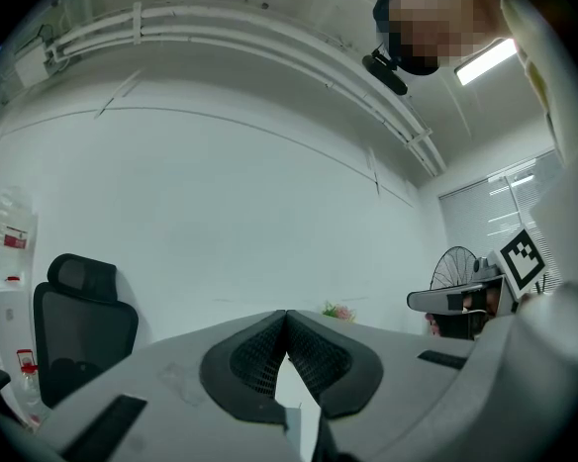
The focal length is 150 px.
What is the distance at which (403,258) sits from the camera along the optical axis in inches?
51.16

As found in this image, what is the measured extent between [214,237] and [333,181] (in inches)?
35.28

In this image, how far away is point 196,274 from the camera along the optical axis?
0.565 m

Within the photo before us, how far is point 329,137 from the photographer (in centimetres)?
124.6

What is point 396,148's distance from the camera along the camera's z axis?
6.856 feet

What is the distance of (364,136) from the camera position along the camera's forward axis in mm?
1645

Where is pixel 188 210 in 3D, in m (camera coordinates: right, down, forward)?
(-0.465, -0.101, 0.612)

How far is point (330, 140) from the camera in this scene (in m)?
1.232

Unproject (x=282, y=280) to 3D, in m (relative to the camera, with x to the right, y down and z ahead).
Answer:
(-0.031, 0.249, 0.727)

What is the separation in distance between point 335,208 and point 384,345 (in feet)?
3.341

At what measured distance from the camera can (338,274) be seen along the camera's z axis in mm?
889

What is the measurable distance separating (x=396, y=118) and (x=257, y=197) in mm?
1662

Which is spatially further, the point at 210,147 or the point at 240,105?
the point at 240,105

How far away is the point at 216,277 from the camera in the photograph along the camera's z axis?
599mm

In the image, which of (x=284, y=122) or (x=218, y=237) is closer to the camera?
(x=218, y=237)

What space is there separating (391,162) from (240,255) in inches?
89.77

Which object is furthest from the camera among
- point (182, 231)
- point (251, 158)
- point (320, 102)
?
point (320, 102)

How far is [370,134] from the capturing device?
69.78 inches

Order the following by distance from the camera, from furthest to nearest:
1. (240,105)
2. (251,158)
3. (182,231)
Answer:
(240,105) → (251,158) → (182,231)

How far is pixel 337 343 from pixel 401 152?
3182 millimetres

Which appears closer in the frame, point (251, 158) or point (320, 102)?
point (251, 158)

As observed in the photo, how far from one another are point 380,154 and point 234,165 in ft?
6.139

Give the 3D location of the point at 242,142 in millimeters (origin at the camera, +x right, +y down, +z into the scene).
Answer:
(-278, -547, 829)
